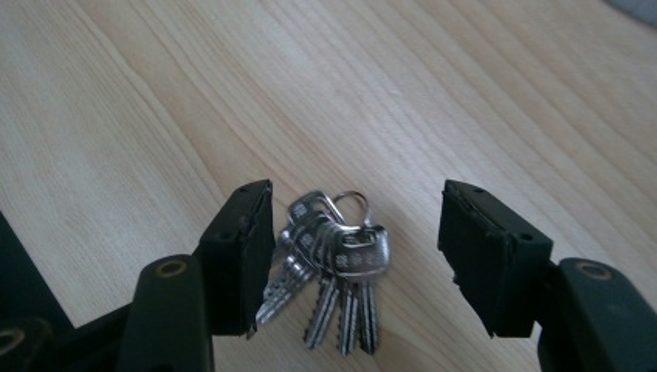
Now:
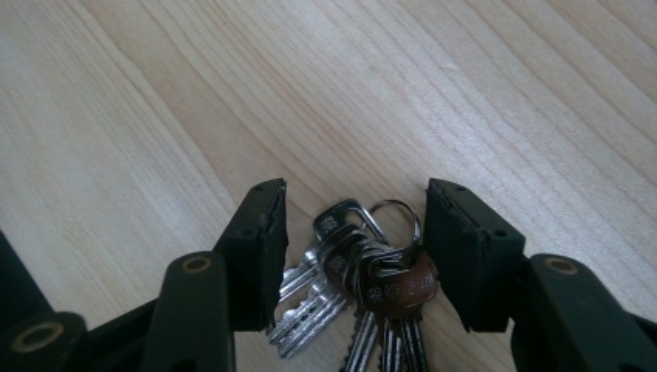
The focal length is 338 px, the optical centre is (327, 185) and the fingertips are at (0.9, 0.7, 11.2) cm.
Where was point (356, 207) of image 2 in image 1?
[321, 197]
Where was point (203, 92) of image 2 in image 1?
[200, 103]
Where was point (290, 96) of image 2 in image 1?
[272, 110]
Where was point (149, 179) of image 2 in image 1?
[149, 172]
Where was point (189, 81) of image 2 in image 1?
[189, 94]
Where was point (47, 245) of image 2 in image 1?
[47, 229]
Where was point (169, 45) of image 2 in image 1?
[174, 65]
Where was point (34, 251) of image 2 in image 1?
[35, 234]
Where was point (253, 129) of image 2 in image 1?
[241, 134]
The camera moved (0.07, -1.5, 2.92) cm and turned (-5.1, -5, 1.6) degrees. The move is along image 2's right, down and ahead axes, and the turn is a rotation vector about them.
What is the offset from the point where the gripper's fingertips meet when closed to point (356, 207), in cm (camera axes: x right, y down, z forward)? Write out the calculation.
Match in image 1: (321, 197)
Lens distortion: small
Corrected for the turn = (321, 197) rotated by (5.1, 5, -1.6) degrees = (350, 167)
Shift in y = 167 - 207 = -40 px
Pixels from centre = 167 - 185 = -18 px
Depth = (focal length * move down - pixels from centre * move ahead) / shift = (338 * (-1.5) - (-18) * 2.92) / (-40) = (-507 - (-52.56)) / (-40) = -454.44 / (-40) = 11.4 cm
Right of the camera = (x - centre x) * depth / focal length = (356 - 327) * 11.4 / 338 = 1.0 cm
Down from the camera = (y - centre y) * depth / focal length = (207 - 185) * 11.4 / 338 = 0.7 cm
From the fingertips = (right, down, depth) - fingertips = (1.0, 0.7, 11.4) - (0.9, 0.7, 11.2) = (0.1, 0.0, 0.2) cm
Would closing now pinch that exact spot? yes
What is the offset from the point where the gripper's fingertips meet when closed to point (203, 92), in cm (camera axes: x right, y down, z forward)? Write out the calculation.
Match in image 1: (200, 103)
Lens distortion: small
Corrected for the turn = (200, 103) rotated by (5.1, 5, -1.6) degrees = (227, 76)
Shift in x = 227 - 203 = 24 px
Pixels from centre = 227 - 327 = -100 px
Depth = (focal length * move right - pixels from centre * move ahead) / shift = (338 * 0.07 - (-100) * 2.92) / 24 = (23.66 - (-292)) / 24 = 315.66 / 24 = 13.2 cm
Right of the camera = (x - centre x) * depth / focal length = (203 - 327) * 13.2 / 338 = -4.8 cm
Down from the camera = (y - centre y) * depth / focal length = (92 - 185) * 13.2 / 338 = -3.6 cm
From the fingertips = (right, down, depth) - fingertips = (-4.8, -3.6, 13.2) - (0.9, 0.7, 11.2) = (-5.7, -4.3, 2.0) cm
Would closing now pinch that exact spot? no
